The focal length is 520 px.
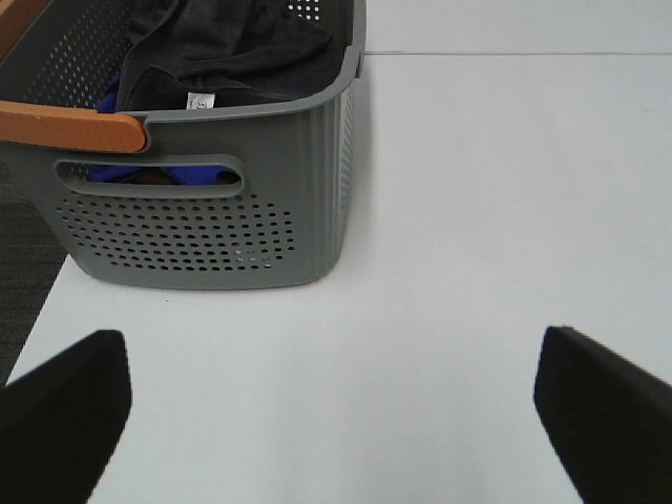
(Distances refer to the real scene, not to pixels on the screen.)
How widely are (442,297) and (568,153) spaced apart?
0.784 feet

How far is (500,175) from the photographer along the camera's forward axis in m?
0.531

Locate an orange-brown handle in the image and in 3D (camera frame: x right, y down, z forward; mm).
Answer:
(68, 127), at (-150, -58, 296)

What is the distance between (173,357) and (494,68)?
0.518 meters

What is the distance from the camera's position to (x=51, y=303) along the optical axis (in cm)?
43.6

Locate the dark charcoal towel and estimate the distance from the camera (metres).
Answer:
[226,48], 0.524 metres

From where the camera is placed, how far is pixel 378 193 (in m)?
0.517

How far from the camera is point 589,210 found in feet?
1.627

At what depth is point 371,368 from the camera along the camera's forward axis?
392mm

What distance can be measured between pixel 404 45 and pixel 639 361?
1.607ft

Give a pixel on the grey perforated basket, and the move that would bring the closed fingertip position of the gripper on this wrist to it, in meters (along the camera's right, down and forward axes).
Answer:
(200, 227), offset (-0.097, -0.033, 0.253)

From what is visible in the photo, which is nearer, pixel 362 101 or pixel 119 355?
pixel 119 355

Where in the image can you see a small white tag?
(202,101)

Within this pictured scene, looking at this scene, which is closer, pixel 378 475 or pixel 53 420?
pixel 53 420

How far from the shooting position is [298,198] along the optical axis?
0.356 meters

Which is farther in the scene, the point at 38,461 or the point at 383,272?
the point at 383,272

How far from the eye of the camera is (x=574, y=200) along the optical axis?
0.506m

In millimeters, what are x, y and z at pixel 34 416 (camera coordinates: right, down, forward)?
(-48, 30, 84)

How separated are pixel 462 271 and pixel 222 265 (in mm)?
204

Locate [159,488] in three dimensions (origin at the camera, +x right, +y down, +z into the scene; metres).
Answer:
(-0.113, 0.168, 0.339)

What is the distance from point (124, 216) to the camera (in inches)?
14.54
